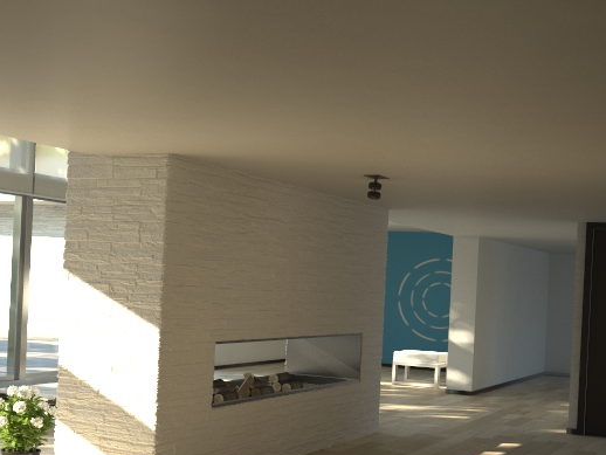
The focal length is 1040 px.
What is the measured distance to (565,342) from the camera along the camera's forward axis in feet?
55.2

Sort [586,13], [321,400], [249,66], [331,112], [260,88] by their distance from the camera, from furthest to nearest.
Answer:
[321,400] → [331,112] → [260,88] → [249,66] → [586,13]

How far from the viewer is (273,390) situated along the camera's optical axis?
7.67 m

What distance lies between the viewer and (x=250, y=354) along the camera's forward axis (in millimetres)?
15627

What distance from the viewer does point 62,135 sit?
5.19 meters

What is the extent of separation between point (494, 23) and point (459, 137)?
203cm

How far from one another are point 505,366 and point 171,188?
9.58 metres

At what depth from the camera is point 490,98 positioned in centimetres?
382

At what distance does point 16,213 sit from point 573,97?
8.08 meters

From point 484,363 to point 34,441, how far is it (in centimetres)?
825

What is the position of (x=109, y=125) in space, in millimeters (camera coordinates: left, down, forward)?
(902, -474, 4811)

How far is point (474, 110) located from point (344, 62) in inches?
37.1

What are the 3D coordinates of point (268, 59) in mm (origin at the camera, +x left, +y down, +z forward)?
(110, -525, 3276)

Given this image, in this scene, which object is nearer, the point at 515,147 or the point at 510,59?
the point at 510,59

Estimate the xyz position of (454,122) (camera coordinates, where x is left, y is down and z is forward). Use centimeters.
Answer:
(-62, -43, 437)

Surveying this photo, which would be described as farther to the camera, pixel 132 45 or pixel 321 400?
pixel 321 400

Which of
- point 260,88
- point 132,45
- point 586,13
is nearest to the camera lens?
point 586,13

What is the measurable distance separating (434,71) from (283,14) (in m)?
0.80

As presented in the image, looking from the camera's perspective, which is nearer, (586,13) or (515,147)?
(586,13)

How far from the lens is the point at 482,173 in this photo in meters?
6.18

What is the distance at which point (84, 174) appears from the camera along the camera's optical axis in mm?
5988

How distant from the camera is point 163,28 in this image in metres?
2.93

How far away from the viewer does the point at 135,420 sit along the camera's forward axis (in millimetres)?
5744
